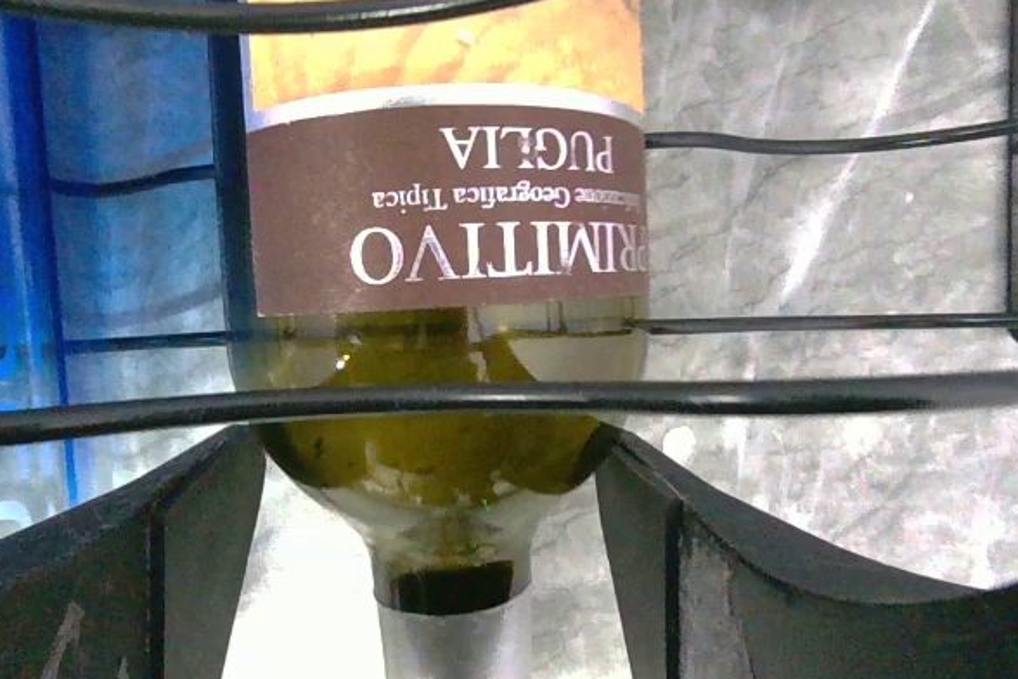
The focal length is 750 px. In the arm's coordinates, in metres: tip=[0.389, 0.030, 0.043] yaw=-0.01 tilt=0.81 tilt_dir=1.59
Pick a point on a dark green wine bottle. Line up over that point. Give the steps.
Dark green wine bottle: at (447, 203)
Spot straight below the gripper: (429, 449)
Gap right in the image ≈ 0.007 m
Gap up in the image ≈ 0.042 m
Image right, in the arm's axes = (cos(yaw), sin(yaw)) = (cos(-0.01), sin(-0.01)) = (1.000, -0.010)
Image up, in the arm's axes = (-sin(yaw), cos(yaw)) = (0.010, 1.000)
Move = gap right × image right + gap up × image up = 0.007 × (1.000, -0.010) + 0.042 × (0.010, 1.000) = (0.007, 0.042) m
Goal = tip + move = (0.389, 0.030) + (0.007, 0.042) = (0.396, 0.072) m
Distance to move = √(0.007² + 0.042²) = 0.043 m
Lined up before the move (within 0.02 m)? 0.043 ≥ 0.02, so no
